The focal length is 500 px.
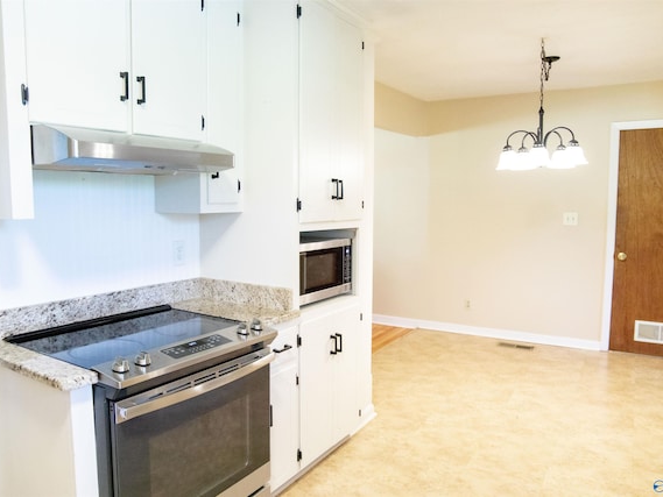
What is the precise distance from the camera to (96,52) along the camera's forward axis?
1.80m

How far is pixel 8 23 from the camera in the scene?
5.13ft

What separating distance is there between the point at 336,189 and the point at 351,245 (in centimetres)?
43

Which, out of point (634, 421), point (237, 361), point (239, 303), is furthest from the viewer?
point (634, 421)

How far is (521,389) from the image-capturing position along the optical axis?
383 centimetres

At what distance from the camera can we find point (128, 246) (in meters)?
2.35

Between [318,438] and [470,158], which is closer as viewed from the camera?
[318,438]

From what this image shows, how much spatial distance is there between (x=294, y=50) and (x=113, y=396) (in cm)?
167

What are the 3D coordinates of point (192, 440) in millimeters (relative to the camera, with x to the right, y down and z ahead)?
(-500, 693, 1809)

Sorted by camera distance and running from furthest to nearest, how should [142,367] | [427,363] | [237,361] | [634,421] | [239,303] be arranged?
[427,363] > [634,421] > [239,303] > [237,361] > [142,367]

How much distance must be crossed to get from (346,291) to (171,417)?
143cm

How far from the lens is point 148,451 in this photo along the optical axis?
5.41ft

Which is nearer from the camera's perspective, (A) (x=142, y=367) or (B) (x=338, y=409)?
(A) (x=142, y=367)

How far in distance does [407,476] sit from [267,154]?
179 centimetres

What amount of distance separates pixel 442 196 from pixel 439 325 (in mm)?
1411

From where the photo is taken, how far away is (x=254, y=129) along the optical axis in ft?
7.97

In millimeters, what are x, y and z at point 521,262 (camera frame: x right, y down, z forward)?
(1906, 140, 5059)

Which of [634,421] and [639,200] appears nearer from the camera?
[634,421]

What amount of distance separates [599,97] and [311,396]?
3903 mm

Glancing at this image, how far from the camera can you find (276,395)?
2322 mm

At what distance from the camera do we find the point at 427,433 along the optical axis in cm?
308

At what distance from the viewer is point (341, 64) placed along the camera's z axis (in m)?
2.70

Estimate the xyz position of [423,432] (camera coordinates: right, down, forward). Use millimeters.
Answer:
(567, 1133, 3098)
